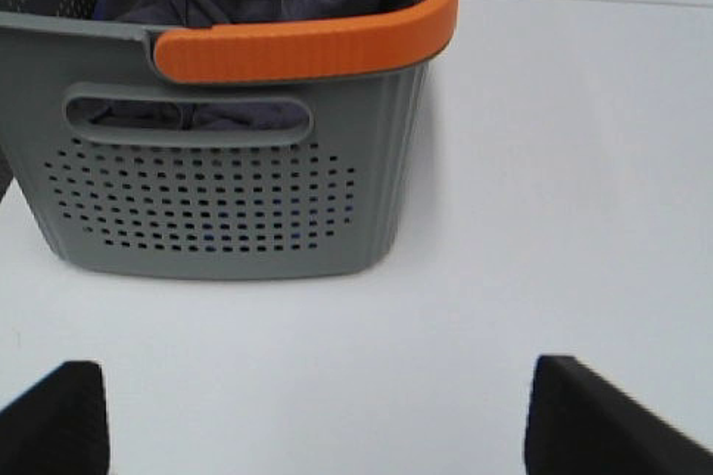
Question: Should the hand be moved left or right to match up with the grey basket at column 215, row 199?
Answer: It's left for the grey basket at column 215, row 199.

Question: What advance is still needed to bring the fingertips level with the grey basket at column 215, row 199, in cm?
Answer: It's 27.8 cm.

